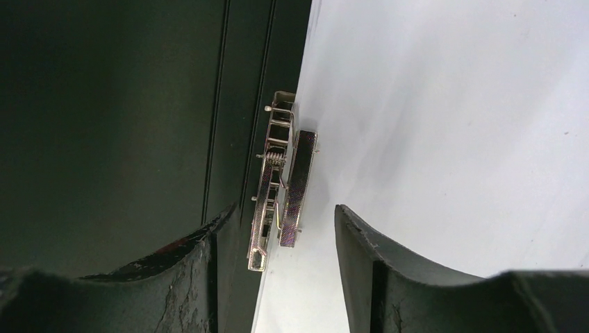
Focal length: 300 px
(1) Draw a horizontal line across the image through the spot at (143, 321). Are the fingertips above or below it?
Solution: Above
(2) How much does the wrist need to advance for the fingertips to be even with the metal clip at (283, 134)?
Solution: 1.3 inches
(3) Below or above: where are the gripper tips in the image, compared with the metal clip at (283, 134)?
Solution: Below
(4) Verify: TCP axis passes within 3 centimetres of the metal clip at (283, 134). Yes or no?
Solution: Yes
